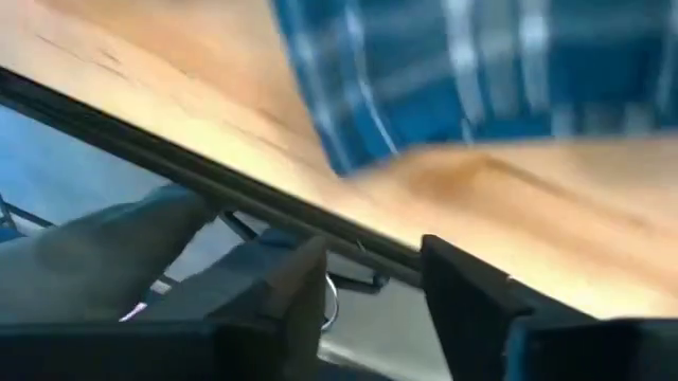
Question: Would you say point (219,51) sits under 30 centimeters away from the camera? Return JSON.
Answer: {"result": true}

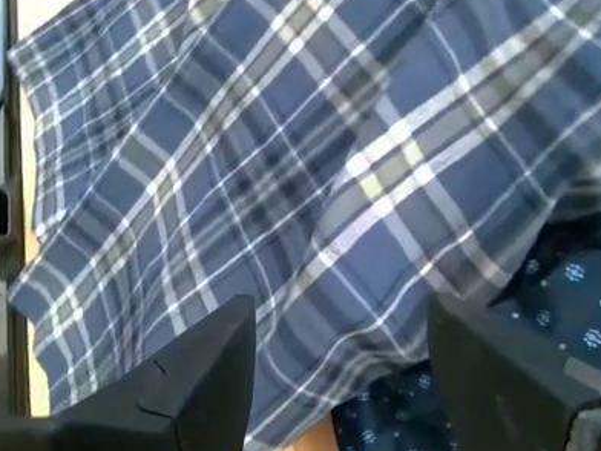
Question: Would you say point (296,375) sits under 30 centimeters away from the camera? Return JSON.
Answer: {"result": true}

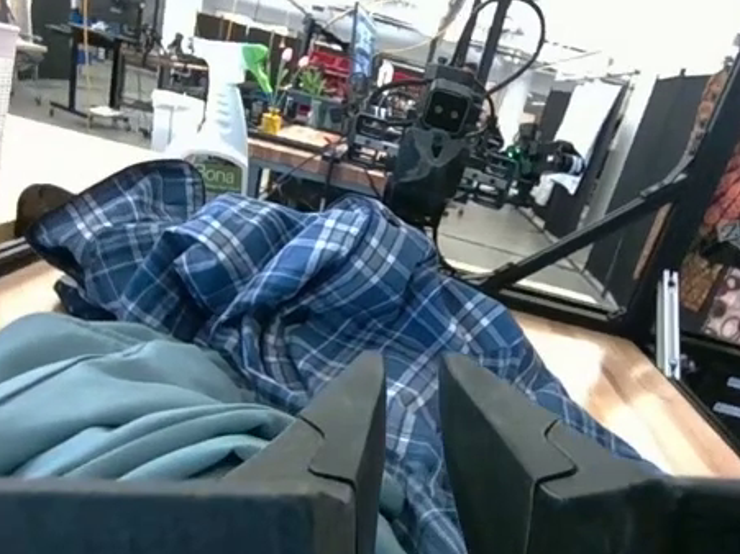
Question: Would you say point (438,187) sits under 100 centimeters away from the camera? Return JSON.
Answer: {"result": true}

